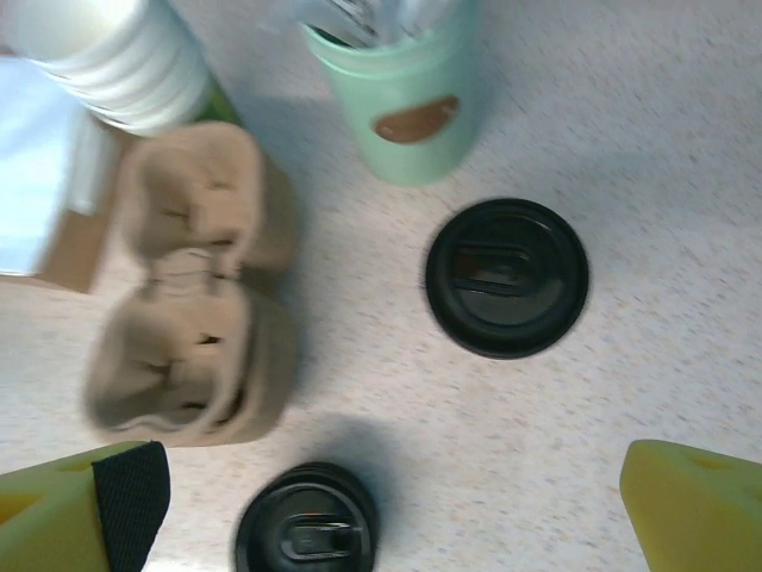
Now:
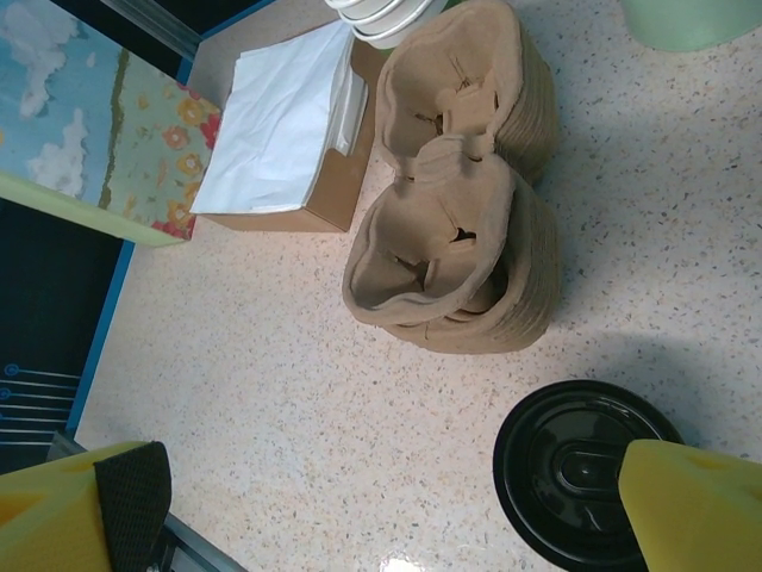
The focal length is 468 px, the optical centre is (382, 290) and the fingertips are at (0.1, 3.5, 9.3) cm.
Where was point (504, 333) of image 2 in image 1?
[243, 436]
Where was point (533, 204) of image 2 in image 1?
[270, 327]
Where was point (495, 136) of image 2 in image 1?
[241, 262]
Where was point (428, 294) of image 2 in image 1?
[173, 411]
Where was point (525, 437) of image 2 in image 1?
[262, 520]
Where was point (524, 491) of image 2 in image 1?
[258, 568]
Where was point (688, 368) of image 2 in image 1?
[384, 442]
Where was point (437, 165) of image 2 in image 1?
[184, 279]
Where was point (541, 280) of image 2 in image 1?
[276, 385]
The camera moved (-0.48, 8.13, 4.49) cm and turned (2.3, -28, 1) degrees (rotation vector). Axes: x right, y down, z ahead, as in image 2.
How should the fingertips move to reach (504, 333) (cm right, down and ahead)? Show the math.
In image 1: (243, 436)
Lens distortion: small
With the camera's turn undone = (243, 436) rotated by (-2.3, 28, -1) degrees = (479, 454)
Parallax in y = 454 - 333 = 121 px
Pixels from centre = 454 - 290 = 164 px
Depth = (focal length * move down - pixels from centre * move ahead) / parallax = (468 * 8.13 - 164 * 4.49) / 121 = (3804.84 - 736.36) / 121 = 3068.48 / 121 = 25.4 cm
Right of the camera = (x - centre x) * depth / focal length = (504 - 382) * 25.4 / 468 = 6.6 cm
Down from the camera = (y - centre y) * depth / focal length = (333 - 290) * 25.4 / 468 = 2.3 cm
Offset = (right, down, depth) - fingertips = (6.6, 2.3, 25.4) - (0.1, 3.5, 9.3) = (6.5, -1.2, 16.1) cm
Would closing now pinch that exact spot? no
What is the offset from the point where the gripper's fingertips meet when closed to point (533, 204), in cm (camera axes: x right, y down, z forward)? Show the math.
In image 1: (270, 327)
Lens distortion: small
With the camera's turn undone = (270, 327) rotated by (-2.3, 28, -1) degrees = (504, 347)
Parallax in y = 347 - 204 = 143 px
Pixels from centre = 347 - 290 = 57 px
Depth = (focal length * move down - pixels from centre * move ahead) / parallax = (468 * 8.13 - 57 * 4.49) / 143 = (3804.84 - 255.93) / 143 = 3548.91 / 143 = 24.8 cm
Right of the camera = (x - centre x) * depth / focal length = (533 - 382) * 24.8 / 468 = 8.0 cm
Down from the camera = (y - centre y) * depth / focal length = (204 - 290) * 24.8 / 468 = -4.6 cm
Offset = (right, down, depth) - fingertips = (8.0, -4.6, 24.8) - (0.1, 3.5, 9.3) = (7.9, -8.1, 15.5) cm
Would closing now pinch that exact spot? no
